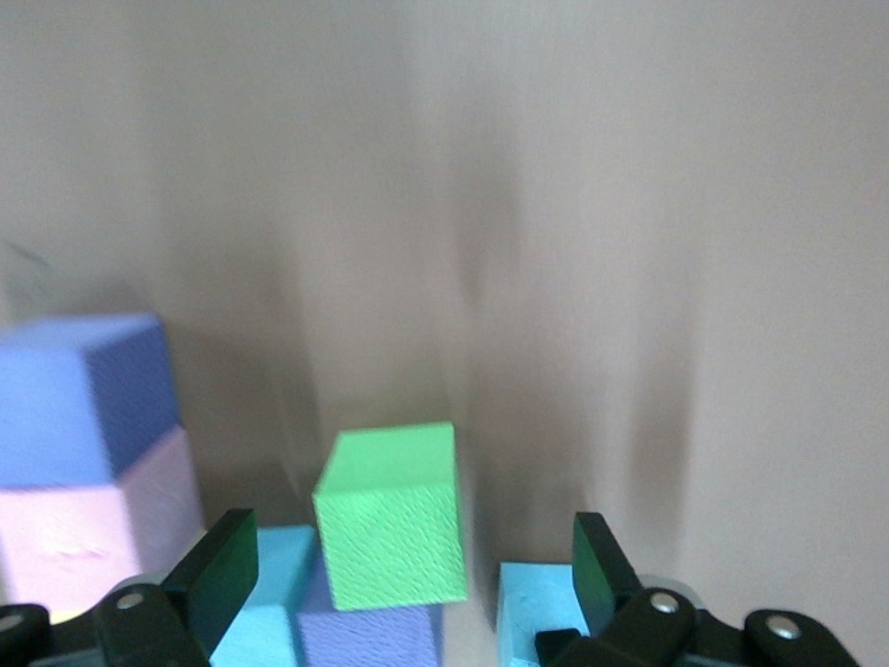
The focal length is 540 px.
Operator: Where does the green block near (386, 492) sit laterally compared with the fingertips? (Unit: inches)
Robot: left 0.6 inches
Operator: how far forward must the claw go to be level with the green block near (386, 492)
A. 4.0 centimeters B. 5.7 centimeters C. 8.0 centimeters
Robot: B.
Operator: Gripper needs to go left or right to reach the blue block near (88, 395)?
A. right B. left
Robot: B.
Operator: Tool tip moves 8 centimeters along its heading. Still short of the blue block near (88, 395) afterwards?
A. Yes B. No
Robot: B.
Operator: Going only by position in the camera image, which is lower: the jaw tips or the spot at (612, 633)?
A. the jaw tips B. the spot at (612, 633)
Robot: B.
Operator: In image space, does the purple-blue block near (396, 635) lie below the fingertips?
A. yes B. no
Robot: A.
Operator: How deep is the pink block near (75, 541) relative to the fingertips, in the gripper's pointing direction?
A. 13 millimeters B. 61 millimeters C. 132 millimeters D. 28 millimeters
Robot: B.
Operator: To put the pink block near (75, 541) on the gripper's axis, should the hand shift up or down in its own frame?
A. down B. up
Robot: A.
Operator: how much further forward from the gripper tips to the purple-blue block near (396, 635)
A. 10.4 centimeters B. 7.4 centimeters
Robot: B.
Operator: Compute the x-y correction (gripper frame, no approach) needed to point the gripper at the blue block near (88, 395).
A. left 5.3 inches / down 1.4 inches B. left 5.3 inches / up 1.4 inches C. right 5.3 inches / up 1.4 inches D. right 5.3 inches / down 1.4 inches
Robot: B.
